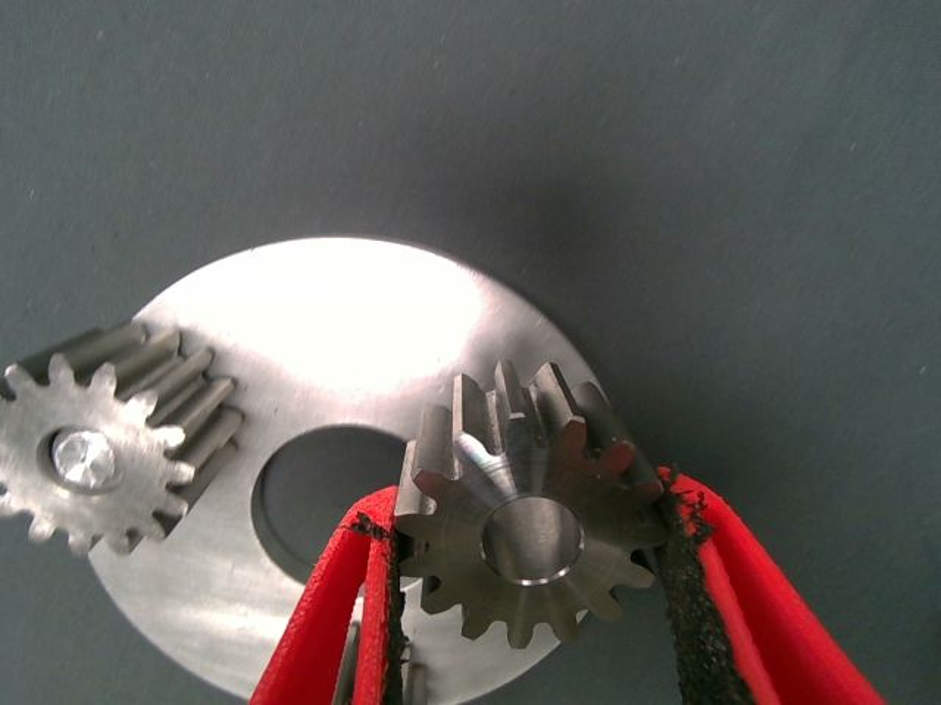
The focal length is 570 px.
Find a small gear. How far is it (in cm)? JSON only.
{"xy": [527, 491], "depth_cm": 8.2}
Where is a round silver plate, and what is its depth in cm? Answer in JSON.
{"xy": [334, 331], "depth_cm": 12.5}
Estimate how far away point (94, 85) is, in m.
0.116
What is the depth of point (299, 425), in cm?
13.2
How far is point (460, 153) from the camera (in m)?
0.123
